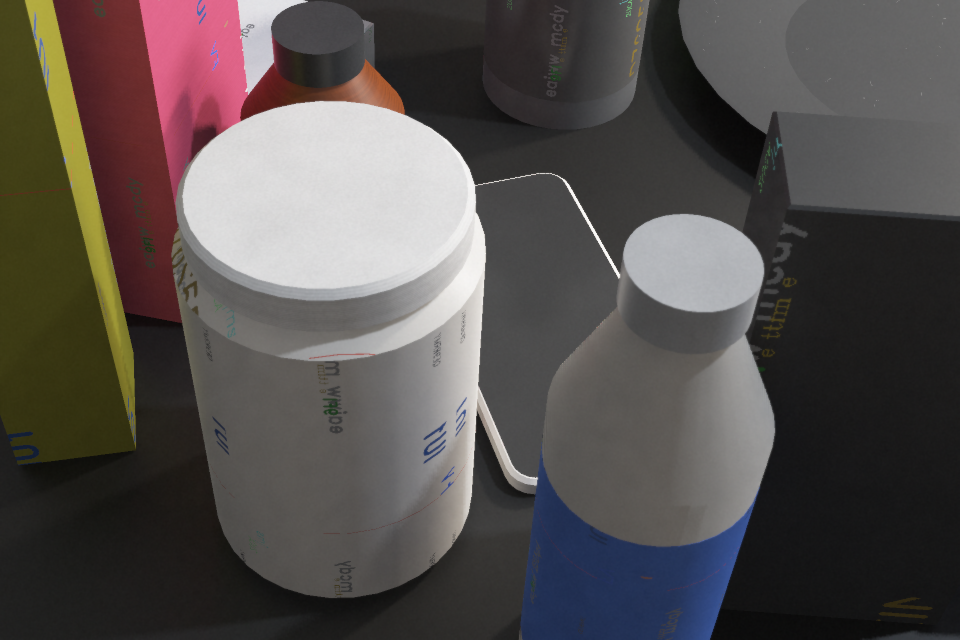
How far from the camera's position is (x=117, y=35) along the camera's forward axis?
39.5cm

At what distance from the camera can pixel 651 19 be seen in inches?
25.06

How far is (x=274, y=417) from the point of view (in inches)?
13.48

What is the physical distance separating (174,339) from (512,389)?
0.127m

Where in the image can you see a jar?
[333,341]

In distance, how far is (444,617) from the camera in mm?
407

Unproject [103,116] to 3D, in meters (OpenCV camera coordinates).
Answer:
(-0.121, -0.065, 0.420)

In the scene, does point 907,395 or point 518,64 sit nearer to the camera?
point 907,395

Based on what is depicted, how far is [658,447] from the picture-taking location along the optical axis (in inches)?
11.50

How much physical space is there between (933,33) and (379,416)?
0.411 meters

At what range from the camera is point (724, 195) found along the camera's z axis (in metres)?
0.549

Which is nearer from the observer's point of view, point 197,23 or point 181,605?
point 181,605

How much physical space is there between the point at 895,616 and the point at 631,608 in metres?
0.122

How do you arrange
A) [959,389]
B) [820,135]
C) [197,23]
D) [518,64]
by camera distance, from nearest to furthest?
[820,135] < [959,389] < [197,23] < [518,64]

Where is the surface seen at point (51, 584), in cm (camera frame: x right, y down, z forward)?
(-13.4, 8.3, 40.9)

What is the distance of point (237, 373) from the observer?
0.336m

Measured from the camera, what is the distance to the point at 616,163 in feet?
1.840

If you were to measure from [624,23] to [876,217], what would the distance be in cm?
27.4
